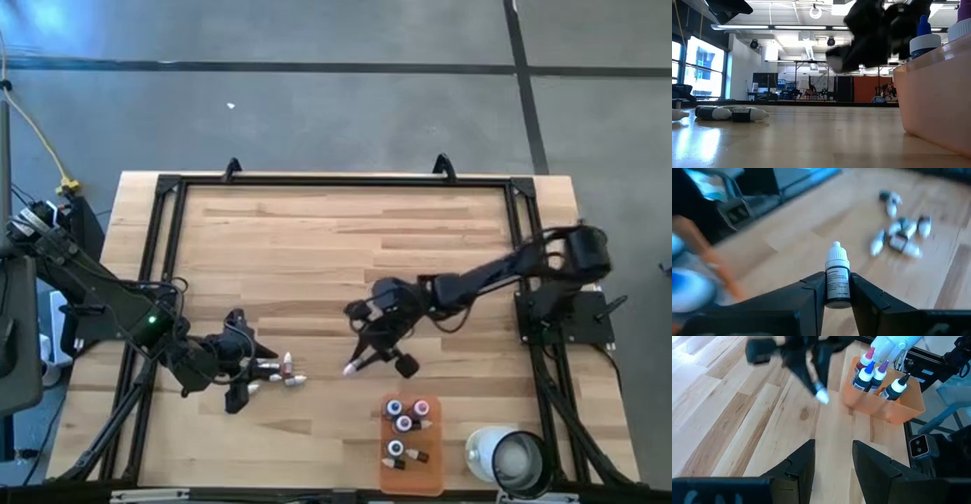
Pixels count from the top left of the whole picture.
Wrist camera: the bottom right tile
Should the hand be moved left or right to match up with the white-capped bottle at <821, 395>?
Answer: Left
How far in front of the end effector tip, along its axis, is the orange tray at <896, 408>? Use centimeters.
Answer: 23.1 cm
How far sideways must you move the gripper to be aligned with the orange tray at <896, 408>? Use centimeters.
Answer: Right: 15.4 cm
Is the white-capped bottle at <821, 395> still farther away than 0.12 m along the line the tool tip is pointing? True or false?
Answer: True
